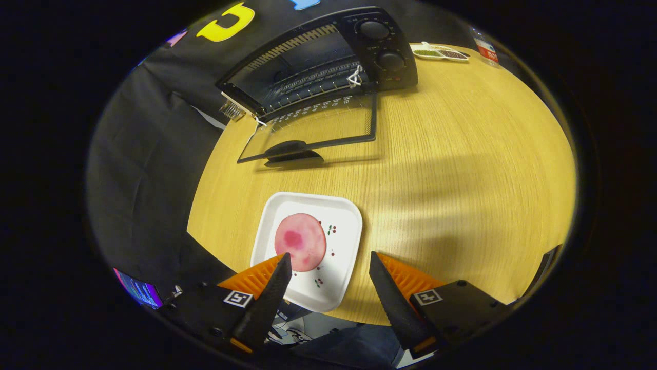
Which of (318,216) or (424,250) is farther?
(318,216)

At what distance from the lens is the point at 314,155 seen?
0.727ft

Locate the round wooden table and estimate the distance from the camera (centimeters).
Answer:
[462,154], 14.5 centimeters

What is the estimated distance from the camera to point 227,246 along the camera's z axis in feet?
0.912

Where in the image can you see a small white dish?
(441, 52)

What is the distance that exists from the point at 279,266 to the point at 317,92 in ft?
0.921

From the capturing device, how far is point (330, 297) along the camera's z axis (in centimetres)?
15.2

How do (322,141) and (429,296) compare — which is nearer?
(429,296)

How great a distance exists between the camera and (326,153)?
0.753 ft

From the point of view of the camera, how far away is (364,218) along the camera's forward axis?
0.179 meters

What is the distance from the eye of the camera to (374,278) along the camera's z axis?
12.1 centimetres

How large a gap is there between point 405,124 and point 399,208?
12.7 centimetres

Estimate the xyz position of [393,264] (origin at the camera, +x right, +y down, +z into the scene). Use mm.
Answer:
(51, 73, 118)

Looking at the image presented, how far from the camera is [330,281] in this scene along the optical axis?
6.32 inches

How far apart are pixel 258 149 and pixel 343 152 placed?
5.50 inches

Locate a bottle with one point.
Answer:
[485, 49]

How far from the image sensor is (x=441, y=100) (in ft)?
0.562

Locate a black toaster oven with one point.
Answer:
(328, 56)

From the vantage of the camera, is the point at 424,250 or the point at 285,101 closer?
the point at 424,250

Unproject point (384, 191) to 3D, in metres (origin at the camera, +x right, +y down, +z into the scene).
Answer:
(0.057, 0.004, 0.178)

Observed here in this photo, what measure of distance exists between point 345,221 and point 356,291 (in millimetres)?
97

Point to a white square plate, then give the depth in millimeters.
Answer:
[341,231], 178 millimeters
